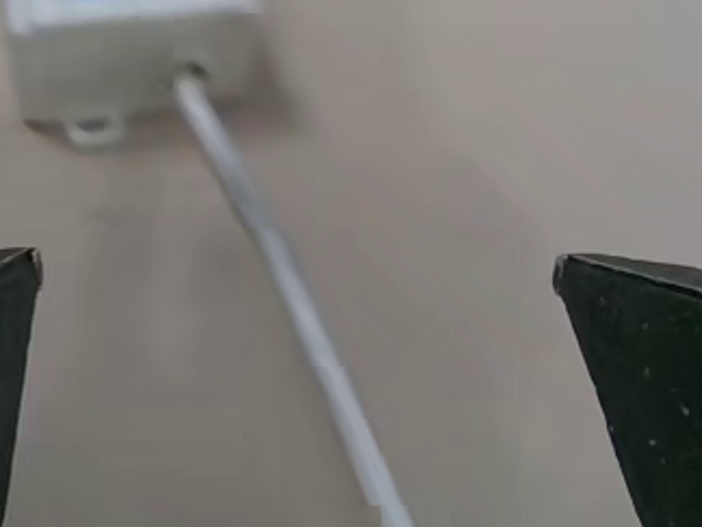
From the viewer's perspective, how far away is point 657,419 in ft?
0.289

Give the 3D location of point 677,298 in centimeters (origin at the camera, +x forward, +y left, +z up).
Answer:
(8.6, -3.1, -0.3)

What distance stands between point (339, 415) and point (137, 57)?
95 millimetres

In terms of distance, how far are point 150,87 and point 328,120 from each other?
0.053m

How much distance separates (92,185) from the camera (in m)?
0.206

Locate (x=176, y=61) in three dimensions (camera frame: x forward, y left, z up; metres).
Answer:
(0.201, 0.042, 0.049)

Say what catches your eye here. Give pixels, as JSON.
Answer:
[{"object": "thin white cord", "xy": [323, 365]}]

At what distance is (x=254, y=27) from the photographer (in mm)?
202

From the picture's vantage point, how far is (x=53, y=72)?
0.615ft

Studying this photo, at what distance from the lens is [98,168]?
0.209m

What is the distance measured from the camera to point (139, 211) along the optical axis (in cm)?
20.6

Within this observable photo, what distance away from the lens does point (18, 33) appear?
0.577 ft

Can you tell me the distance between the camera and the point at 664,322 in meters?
0.088
